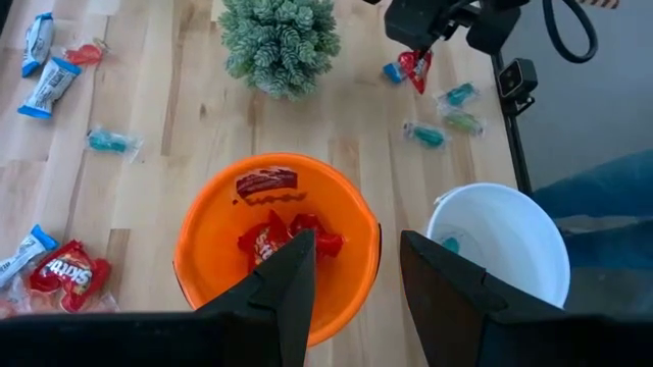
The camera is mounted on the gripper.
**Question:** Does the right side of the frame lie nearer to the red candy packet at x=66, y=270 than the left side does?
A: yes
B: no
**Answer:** B

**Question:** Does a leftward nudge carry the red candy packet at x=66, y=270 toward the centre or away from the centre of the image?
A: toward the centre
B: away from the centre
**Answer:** B

